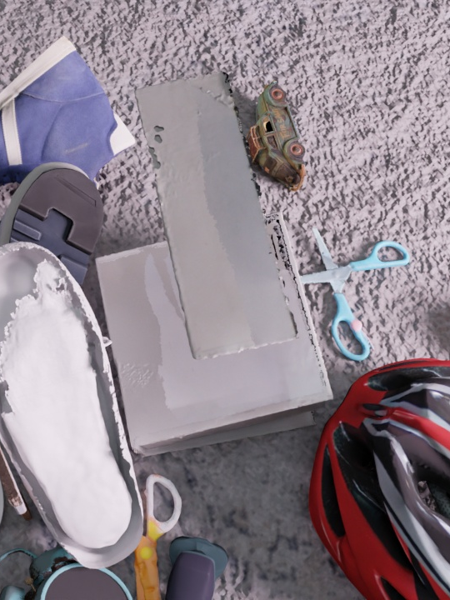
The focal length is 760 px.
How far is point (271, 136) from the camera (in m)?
0.723
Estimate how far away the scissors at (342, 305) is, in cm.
72.1
